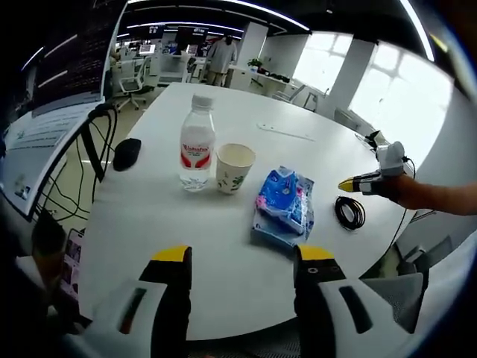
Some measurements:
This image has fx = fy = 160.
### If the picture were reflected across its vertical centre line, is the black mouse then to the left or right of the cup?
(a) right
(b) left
a

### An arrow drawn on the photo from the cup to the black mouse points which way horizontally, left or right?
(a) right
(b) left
b

